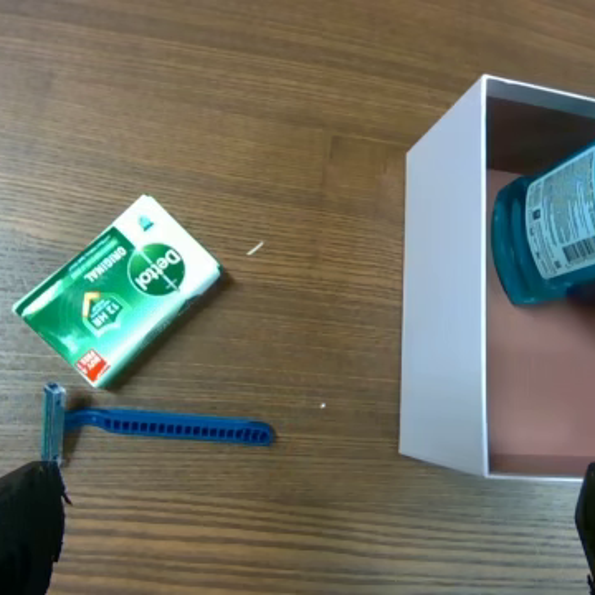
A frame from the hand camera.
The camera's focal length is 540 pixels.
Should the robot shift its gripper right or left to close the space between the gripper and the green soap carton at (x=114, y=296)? left
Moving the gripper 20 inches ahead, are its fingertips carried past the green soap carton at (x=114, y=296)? yes
